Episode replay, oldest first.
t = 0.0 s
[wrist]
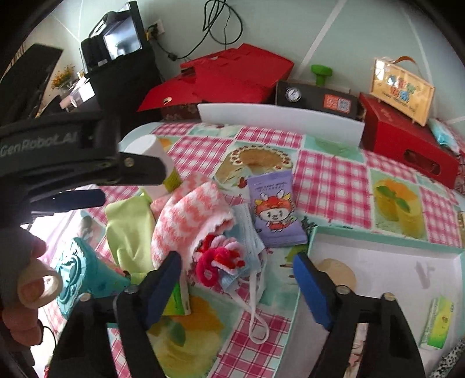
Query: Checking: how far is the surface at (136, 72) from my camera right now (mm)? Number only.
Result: 478
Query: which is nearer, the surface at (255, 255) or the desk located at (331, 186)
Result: surface at (255, 255)
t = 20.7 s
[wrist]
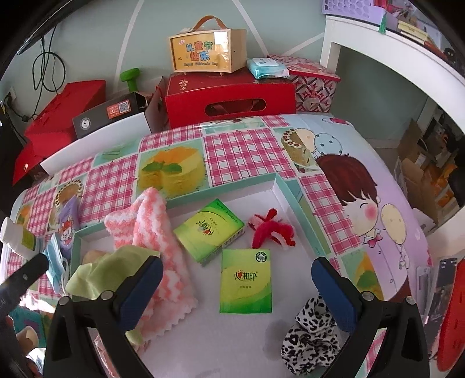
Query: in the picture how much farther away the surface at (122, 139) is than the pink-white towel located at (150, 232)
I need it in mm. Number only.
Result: 169
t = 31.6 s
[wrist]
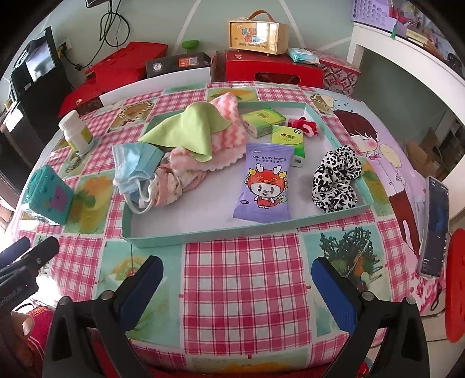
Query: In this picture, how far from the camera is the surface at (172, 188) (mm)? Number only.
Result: 187
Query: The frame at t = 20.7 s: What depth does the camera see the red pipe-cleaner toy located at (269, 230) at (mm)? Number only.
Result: 178
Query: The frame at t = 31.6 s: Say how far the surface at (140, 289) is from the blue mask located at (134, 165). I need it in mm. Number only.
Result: 156
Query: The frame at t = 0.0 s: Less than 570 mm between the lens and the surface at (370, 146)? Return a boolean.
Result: true
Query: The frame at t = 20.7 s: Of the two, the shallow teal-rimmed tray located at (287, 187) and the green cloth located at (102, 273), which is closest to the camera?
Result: green cloth
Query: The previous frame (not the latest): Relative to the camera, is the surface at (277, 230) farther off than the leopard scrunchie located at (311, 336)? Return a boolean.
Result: true
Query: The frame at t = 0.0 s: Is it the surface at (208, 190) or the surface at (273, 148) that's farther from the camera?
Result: surface at (273, 148)
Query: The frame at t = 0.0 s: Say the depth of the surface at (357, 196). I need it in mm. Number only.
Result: 208
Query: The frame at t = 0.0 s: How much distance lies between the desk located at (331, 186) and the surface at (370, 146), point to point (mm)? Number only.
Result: 241
